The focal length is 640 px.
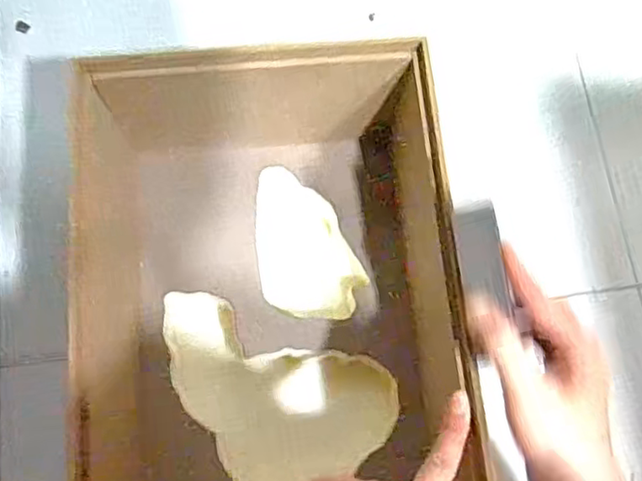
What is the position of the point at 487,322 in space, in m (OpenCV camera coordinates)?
(0.095, 0.047, 0.364)

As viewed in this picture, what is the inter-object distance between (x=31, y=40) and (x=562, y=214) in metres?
0.560

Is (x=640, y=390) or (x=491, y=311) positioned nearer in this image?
(x=491, y=311)

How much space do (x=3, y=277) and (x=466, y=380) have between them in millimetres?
432

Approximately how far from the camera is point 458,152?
0.664m

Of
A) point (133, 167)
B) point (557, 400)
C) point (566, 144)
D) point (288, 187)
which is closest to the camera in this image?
point (557, 400)

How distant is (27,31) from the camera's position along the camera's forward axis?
65.6 centimetres

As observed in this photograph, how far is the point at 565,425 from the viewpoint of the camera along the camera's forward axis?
34.4 cm

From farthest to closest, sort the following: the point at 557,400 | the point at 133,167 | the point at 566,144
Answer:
the point at 566,144 > the point at 133,167 > the point at 557,400

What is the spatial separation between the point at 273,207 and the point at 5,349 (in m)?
0.276

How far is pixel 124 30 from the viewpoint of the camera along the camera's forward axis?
2.276 ft

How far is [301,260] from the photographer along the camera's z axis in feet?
1.841

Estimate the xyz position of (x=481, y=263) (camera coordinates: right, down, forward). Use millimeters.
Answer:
(94, 14, 378)

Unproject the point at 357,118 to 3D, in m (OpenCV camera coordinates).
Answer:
(0.032, -0.108, 0.572)

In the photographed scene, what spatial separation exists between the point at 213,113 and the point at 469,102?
280 millimetres

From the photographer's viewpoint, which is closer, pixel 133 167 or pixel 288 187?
pixel 133 167

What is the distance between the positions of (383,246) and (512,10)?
1.386 ft

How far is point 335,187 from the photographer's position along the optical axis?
569mm

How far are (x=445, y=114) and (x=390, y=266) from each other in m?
0.217

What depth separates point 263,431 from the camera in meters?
0.532

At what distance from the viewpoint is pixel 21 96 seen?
0.628m

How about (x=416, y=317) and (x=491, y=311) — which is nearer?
(x=491, y=311)

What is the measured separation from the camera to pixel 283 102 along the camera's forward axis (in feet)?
1.849
